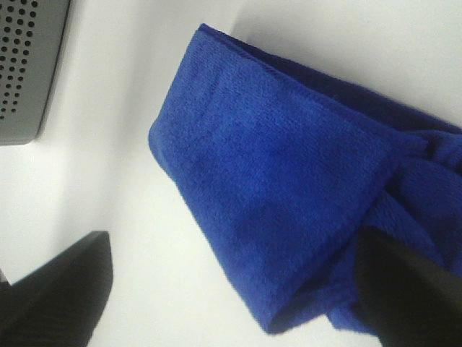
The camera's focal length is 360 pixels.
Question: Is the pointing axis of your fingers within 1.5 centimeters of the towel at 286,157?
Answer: No

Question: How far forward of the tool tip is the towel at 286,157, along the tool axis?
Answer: 5 centimeters from the fingertips.

